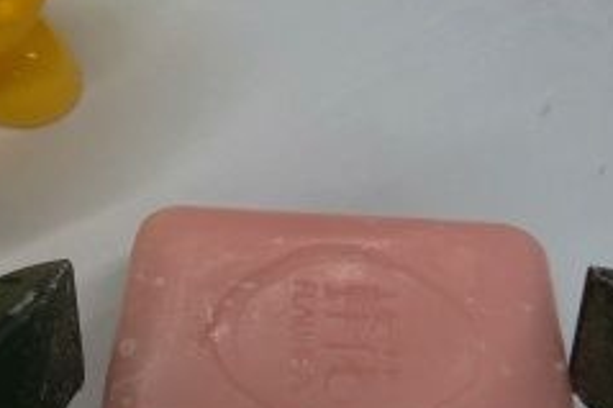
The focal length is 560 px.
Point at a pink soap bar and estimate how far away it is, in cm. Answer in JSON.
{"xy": [339, 386], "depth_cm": 7.6}
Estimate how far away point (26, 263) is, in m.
0.13
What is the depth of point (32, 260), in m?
0.13
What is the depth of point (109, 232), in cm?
13.1
